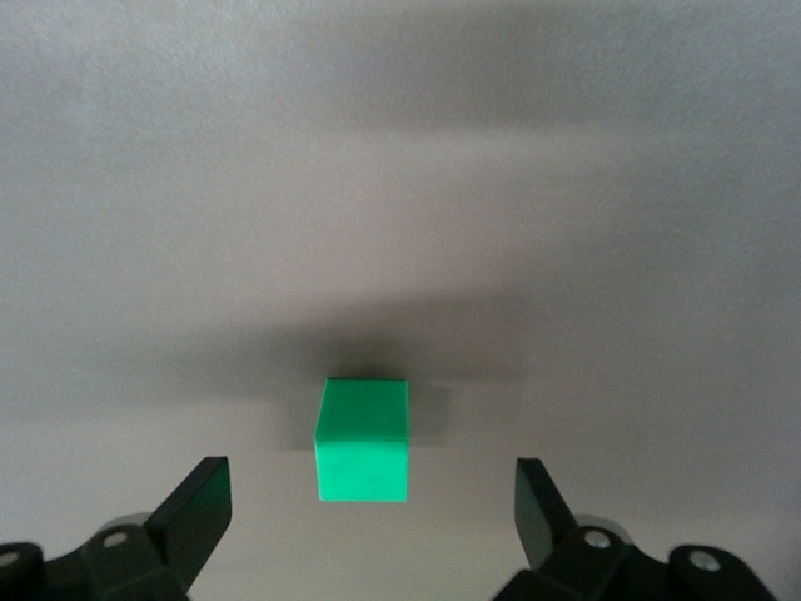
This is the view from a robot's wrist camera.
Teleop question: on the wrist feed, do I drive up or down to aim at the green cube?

Up

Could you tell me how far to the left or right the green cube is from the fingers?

Left by 5 millimetres

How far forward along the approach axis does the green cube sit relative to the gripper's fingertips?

About 9 millimetres

